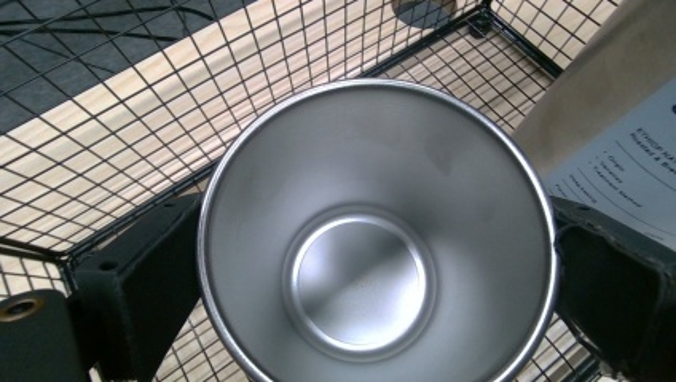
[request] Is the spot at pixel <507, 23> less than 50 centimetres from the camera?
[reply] Yep
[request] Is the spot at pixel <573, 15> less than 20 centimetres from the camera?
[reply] Nope
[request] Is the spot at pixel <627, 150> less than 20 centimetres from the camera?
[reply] Yep
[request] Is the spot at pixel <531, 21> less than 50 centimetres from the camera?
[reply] Yep
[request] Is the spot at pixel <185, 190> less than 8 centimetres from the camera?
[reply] Nope
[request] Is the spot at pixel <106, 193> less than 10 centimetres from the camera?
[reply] Nope
